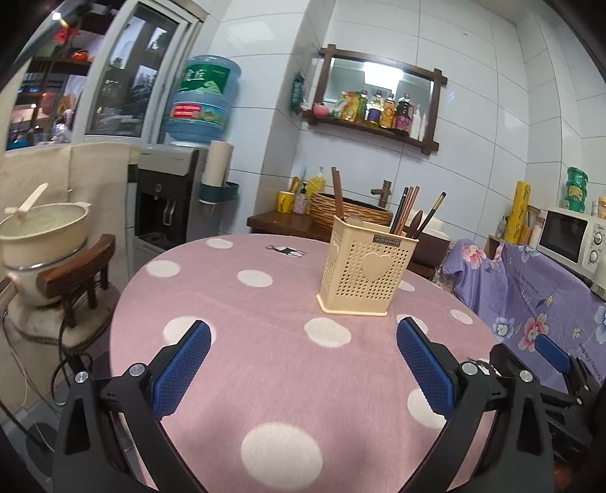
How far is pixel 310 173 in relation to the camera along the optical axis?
128.3 centimetres

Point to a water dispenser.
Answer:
(178, 190)

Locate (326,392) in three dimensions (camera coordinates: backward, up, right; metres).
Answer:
(-0.225, -0.153, 0.025)

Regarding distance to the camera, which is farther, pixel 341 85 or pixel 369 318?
pixel 341 85

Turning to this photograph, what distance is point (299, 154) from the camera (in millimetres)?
1266

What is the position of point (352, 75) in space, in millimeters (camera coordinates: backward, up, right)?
(-1058, 1059, 288)

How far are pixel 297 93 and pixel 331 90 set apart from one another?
0.364 m

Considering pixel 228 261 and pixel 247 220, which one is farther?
pixel 247 220

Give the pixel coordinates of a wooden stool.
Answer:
(81,270)

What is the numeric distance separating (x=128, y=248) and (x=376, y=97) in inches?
58.09

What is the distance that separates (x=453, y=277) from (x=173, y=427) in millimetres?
966

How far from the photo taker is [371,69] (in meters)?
1.015

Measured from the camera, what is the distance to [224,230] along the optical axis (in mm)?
1059

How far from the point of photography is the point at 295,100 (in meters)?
0.916

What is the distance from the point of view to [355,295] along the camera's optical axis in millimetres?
384

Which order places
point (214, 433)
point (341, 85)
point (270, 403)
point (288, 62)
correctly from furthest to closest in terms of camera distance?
point (341, 85)
point (288, 62)
point (270, 403)
point (214, 433)

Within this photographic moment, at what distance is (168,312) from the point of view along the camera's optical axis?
28.4 centimetres

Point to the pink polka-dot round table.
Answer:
[265, 322]

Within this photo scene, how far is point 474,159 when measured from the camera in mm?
1010

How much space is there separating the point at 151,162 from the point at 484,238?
1787 millimetres

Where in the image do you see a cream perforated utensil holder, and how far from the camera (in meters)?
(366,275), 0.369 meters
